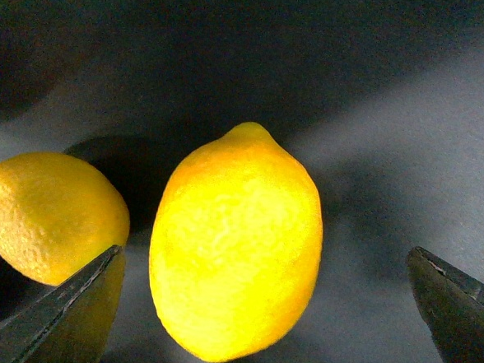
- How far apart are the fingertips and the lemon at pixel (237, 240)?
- 0.010 m
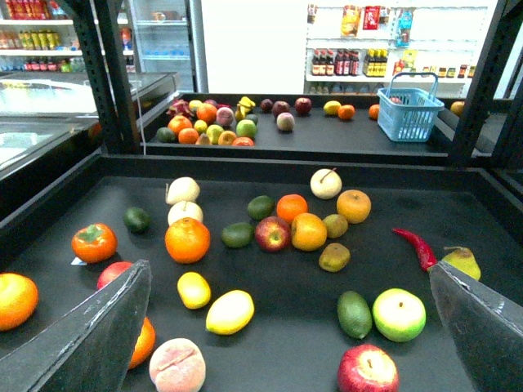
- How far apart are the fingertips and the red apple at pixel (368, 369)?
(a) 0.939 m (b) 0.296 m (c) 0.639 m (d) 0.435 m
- (d) 0.435 m
